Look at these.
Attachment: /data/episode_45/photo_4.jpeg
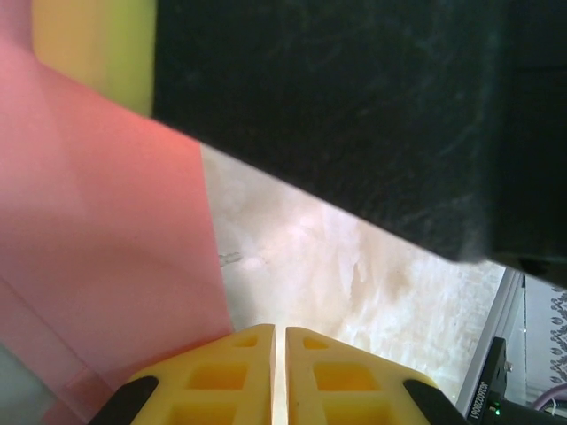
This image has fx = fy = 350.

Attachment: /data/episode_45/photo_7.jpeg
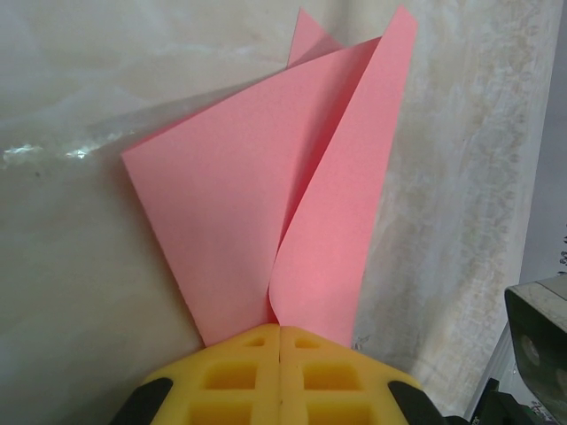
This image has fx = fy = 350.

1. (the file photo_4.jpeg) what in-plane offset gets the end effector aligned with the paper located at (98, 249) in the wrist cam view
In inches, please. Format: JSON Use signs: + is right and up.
{"right_in": -1.4, "up_in": 1.4}
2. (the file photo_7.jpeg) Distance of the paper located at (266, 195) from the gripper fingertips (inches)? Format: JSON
{"estimate_in": 1.6}
